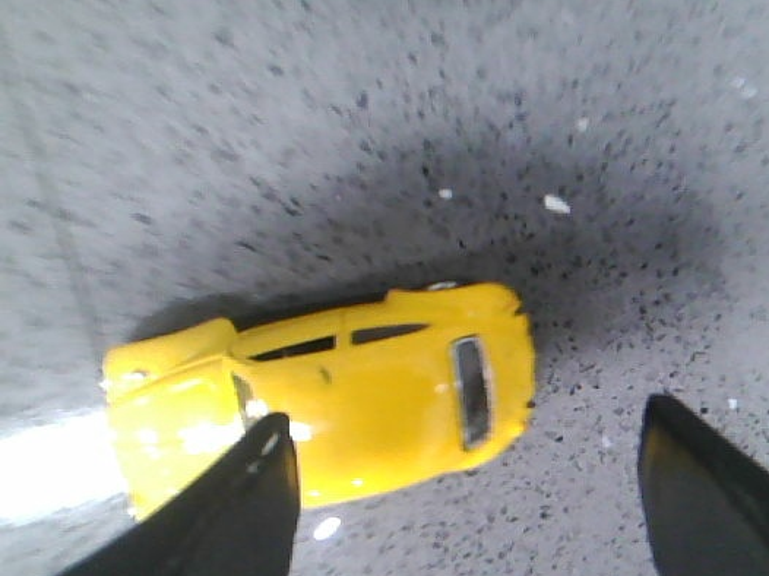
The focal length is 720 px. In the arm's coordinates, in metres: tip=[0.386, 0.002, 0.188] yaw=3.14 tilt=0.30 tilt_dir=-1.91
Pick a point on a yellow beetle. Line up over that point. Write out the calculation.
Yellow beetle: pixel (404, 389)
Where the gripper would land: (459, 390)
Error right in the image ≈ -0.012 m
Error up in the image ≈ 0.001 m
Image right, in the arm's axes = (cos(yaw), sin(yaw)) = (cos(3.14), sin(3.14)) = (-1.000, 0.002)
Image up, in the arm's axes = (-sin(yaw), cos(yaw)) = (-0.002, -1.000)
Move = error right * image right + error up * image up = -0.012 * (-1.000, 0.002) + 0.001 * (-0.002, -1.000) = (0.012, -0.001) m
Target = tip + move = (0.386, 0.002) + (0.012, -0.001) = (0.398, 0.001) m
Distance to move = sqrt(0.012^2 + (-0.001)^2) = 0.012 m
Lined up already (within 0.02 m)? 0.012 < 0.02, so yes
